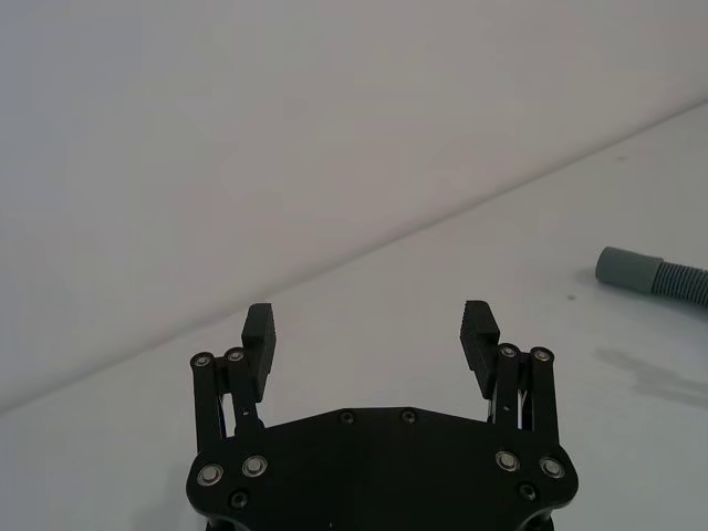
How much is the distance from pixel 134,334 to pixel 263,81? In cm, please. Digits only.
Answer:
21.0
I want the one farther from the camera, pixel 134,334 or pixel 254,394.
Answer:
pixel 134,334
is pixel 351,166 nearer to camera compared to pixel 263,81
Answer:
No
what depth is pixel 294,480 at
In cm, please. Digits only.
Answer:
9.7
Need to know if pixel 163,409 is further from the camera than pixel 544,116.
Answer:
No
